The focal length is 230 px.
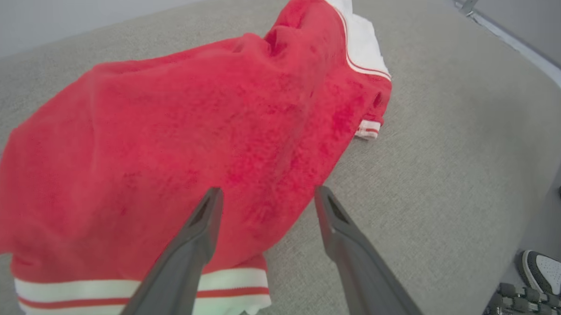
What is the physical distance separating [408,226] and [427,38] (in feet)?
0.96

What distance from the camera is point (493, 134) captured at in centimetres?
26.4

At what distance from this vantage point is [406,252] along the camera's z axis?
0.602ft

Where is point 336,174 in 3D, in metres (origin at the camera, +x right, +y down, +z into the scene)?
(0.047, 0.014, 0.198)

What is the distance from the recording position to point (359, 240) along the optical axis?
0.241 feet

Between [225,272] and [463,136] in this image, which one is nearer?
[225,272]

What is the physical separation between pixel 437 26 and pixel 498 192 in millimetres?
280

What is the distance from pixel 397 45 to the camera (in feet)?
1.00

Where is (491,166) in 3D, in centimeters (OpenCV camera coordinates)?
(22.3, 1.0, 24.3)

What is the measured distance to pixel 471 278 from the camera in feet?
0.61

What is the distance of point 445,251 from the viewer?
0.629 ft

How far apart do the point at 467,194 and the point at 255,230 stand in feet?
0.70

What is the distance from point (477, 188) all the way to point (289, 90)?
218 mm

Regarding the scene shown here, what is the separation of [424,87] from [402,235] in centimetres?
18.4

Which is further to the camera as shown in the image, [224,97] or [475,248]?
[475,248]

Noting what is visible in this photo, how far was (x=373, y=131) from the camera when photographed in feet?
0.69

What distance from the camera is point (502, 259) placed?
0.20m

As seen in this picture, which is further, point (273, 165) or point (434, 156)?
point (434, 156)

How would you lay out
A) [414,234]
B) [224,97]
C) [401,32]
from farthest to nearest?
[401,32], [414,234], [224,97]

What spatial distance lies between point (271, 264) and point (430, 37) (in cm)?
38.3

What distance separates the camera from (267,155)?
0.14m

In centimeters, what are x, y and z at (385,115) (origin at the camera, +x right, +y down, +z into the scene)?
(10.8, -4.3, 23.9)

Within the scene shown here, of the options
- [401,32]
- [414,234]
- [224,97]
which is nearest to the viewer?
[224,97]
